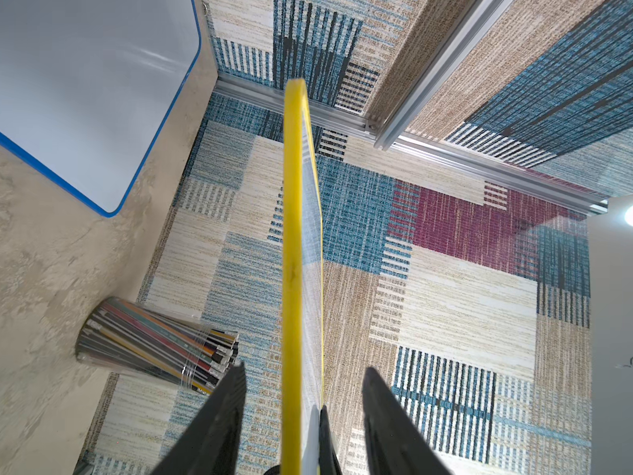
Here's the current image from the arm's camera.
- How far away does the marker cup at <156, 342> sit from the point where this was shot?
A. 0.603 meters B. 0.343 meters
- B
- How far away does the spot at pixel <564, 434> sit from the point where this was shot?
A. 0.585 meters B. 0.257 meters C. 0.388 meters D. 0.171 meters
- A
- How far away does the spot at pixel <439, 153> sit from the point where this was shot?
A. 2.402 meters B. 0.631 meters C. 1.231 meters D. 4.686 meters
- B
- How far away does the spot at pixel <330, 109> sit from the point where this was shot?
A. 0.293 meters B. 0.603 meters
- B
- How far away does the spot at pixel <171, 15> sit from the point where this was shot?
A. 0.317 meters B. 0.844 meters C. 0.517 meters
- A
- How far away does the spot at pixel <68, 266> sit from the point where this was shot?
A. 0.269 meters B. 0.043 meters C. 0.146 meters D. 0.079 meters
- A
